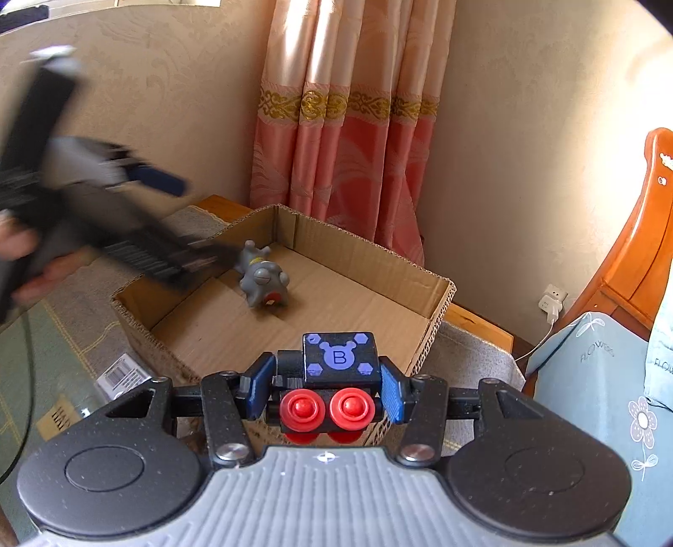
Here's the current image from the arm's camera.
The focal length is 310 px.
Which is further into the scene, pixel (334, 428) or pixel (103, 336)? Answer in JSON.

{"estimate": "pixel (103, 336)"}

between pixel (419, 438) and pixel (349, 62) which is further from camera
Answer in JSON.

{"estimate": "pixel (349, 62)"}

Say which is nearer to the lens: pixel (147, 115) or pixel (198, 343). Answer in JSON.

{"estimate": "pixel (198, 343)"}

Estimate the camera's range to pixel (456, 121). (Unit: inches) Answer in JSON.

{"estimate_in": 32.1}

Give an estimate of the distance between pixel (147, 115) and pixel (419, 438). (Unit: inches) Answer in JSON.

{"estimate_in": 19.6}

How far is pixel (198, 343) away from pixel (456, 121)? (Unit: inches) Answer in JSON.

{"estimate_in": 37.2}

